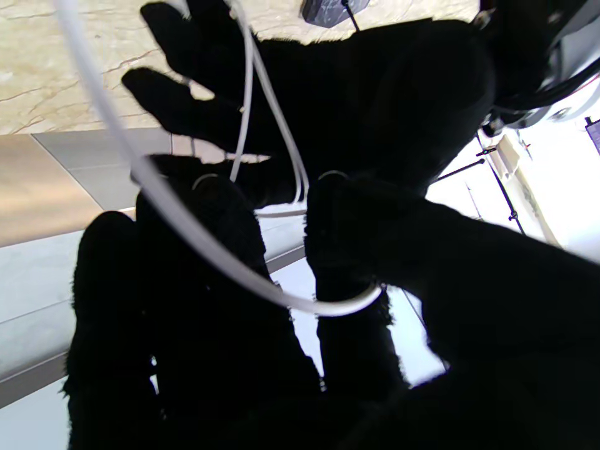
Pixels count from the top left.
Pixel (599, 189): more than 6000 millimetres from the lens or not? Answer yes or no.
No
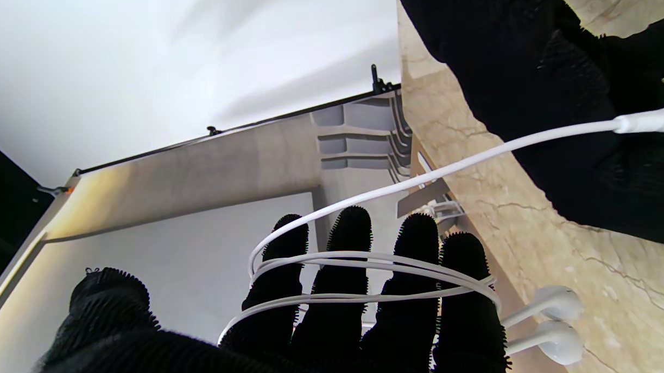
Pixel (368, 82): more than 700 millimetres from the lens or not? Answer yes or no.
Yes
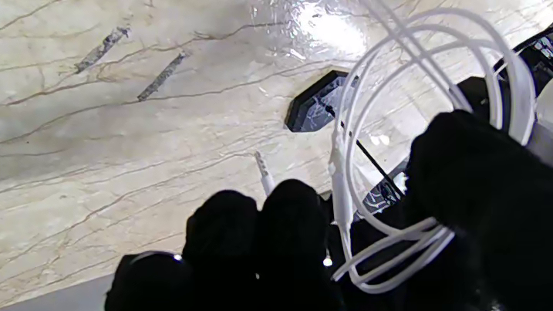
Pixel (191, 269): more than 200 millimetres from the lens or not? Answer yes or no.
No
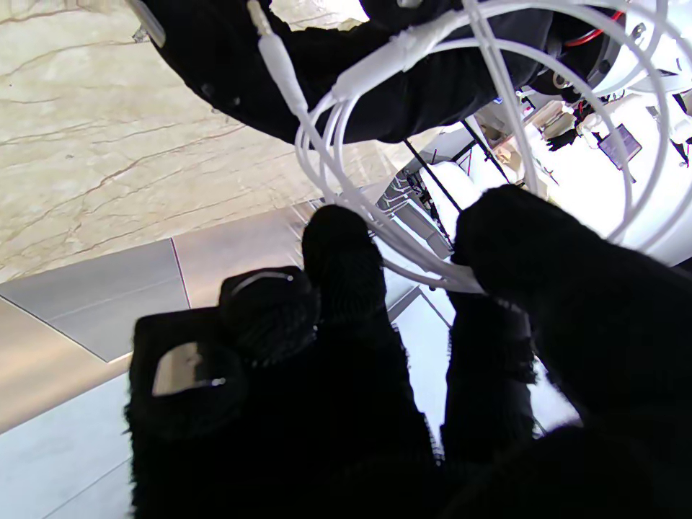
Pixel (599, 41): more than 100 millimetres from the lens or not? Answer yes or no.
Yes
